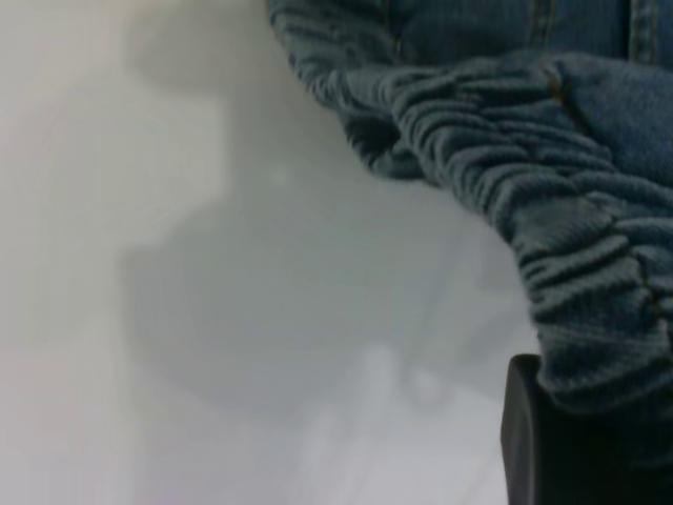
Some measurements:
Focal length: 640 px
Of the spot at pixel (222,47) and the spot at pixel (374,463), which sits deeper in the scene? the spot at pixel (374,463)
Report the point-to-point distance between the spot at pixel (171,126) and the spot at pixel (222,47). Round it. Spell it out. three centimetres
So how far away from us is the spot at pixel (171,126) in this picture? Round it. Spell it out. twenty-two centimetres
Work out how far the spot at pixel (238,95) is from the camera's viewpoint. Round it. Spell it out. twenty-two centimetres
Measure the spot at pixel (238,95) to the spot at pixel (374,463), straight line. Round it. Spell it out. fifteen centimetres
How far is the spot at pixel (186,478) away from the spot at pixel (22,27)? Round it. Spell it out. seventeen centimetres
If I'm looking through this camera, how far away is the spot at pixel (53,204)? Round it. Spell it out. twenty-two centimetres
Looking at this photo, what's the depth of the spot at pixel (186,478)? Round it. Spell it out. twenty-five centimetres
